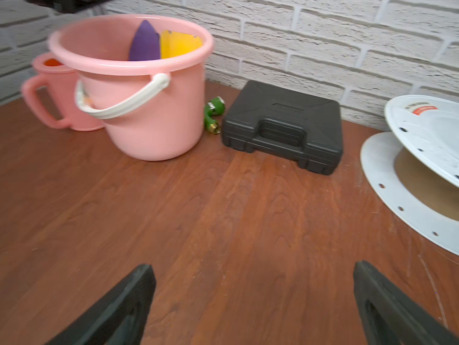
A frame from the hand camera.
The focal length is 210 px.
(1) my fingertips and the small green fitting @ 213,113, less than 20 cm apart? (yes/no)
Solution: no
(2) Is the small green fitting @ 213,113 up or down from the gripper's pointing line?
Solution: down
